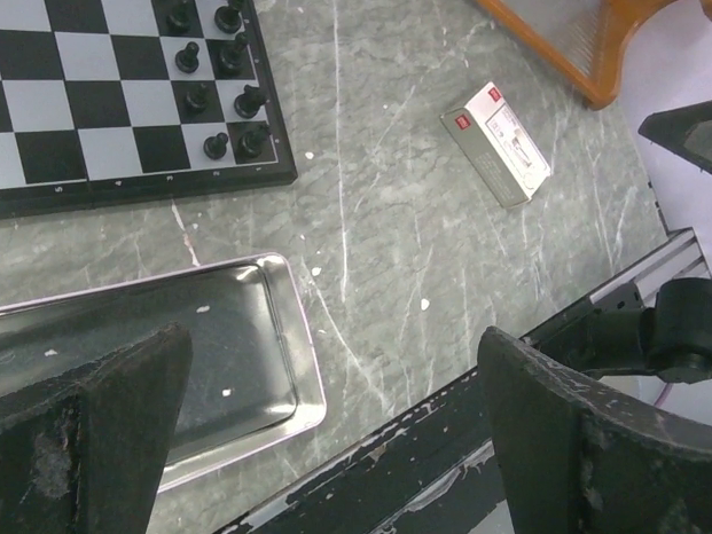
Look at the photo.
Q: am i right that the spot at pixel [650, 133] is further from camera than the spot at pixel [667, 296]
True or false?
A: false
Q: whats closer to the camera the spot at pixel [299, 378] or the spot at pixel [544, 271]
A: the spot at pixel [299, 378]
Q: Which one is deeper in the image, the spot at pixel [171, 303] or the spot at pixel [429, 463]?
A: the spot at pixel [429, 463]
